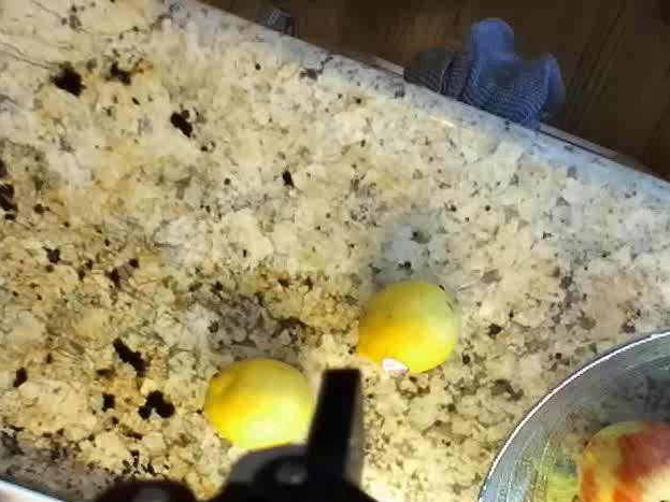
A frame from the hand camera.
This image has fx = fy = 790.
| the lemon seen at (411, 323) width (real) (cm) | 6.1 |
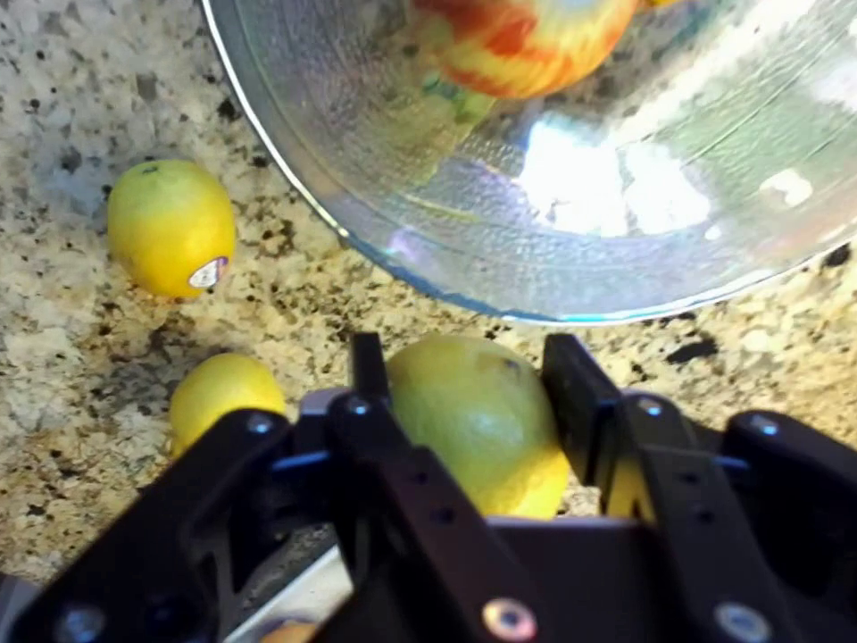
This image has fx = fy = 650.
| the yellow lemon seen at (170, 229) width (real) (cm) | 5.4 |
